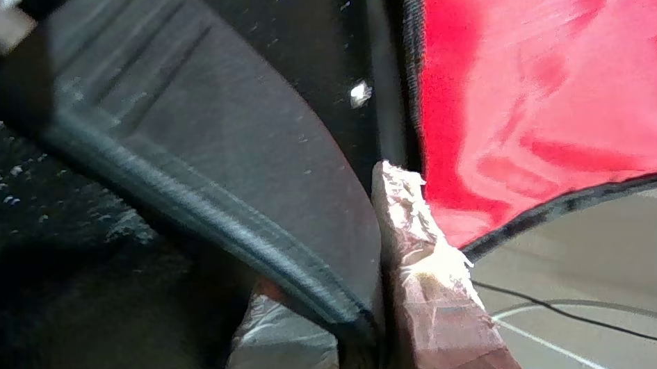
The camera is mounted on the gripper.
In the real scene, the point at (559,151) and the point at (459,183) are separated by 5.6 cm, point to point.
The z-distance from the camera to the point at (559,151) is 21.8 cm.
The camera is separated from the point at (523,285) by 54.6 cm.
From the camera, the point at (618,281) is more distant than the point at (500,213) by 21.0 cm.
As for the point at (598,289) and the point at (646,144), the farther away is the point at (598,289).
